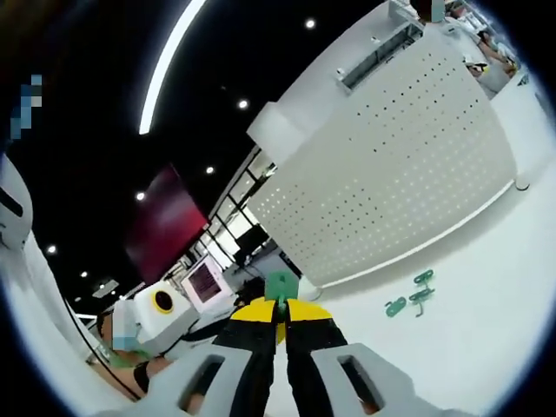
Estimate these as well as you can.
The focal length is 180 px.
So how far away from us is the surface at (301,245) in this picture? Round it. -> about 54 centimetres
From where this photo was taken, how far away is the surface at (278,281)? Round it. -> about 12 centimetres
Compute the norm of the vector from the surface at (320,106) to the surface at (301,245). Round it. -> about 264 centimetres
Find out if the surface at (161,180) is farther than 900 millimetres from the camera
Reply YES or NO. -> NO
